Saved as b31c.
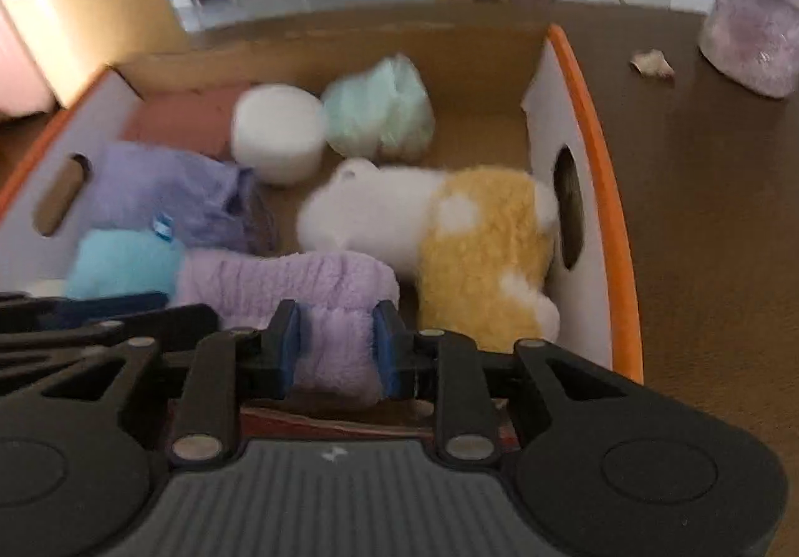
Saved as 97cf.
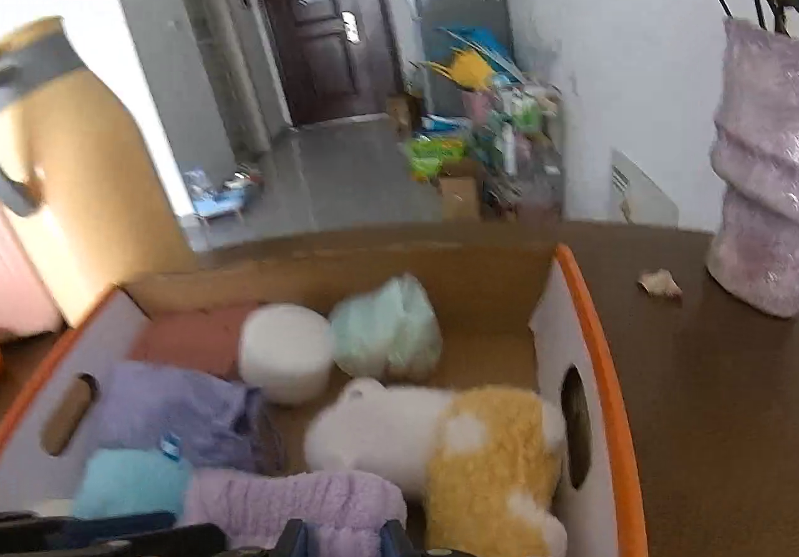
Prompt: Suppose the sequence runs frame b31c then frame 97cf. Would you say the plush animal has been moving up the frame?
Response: no

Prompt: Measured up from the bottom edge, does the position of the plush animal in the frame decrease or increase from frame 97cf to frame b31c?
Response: increase

